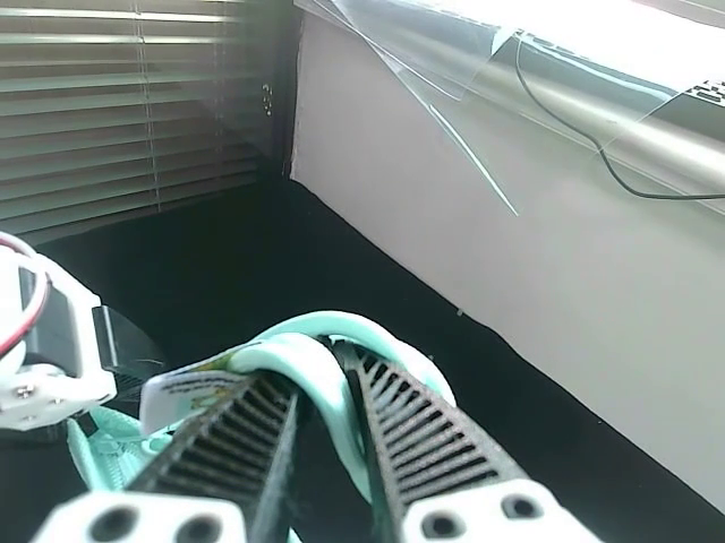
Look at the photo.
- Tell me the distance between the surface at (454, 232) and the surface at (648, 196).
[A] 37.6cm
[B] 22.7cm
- [B] 22.7cm
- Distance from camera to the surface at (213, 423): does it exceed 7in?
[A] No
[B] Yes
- [A] No
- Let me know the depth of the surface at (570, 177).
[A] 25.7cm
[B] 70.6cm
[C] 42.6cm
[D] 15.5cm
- [C] 42.6cm
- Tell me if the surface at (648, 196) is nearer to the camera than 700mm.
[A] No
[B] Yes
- [B] Yes
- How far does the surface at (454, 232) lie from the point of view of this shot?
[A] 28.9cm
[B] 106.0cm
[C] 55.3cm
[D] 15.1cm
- [C] 55.3cm
